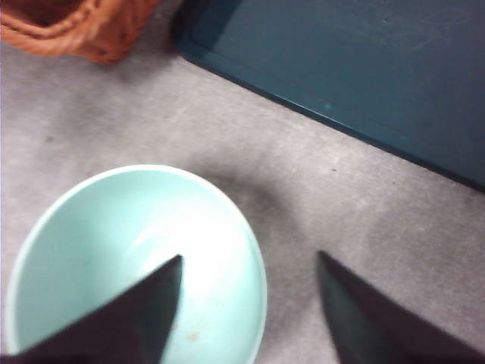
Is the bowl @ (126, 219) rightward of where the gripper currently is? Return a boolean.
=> false
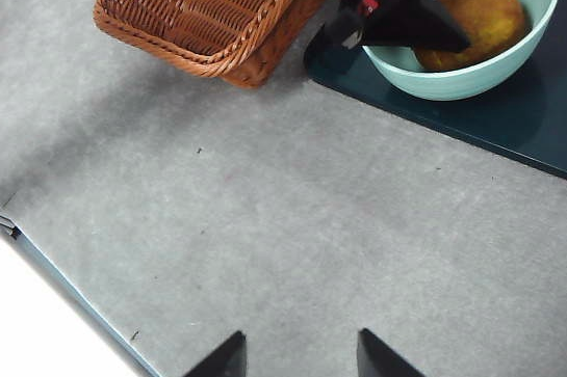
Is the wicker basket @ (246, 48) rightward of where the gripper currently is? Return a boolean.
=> false
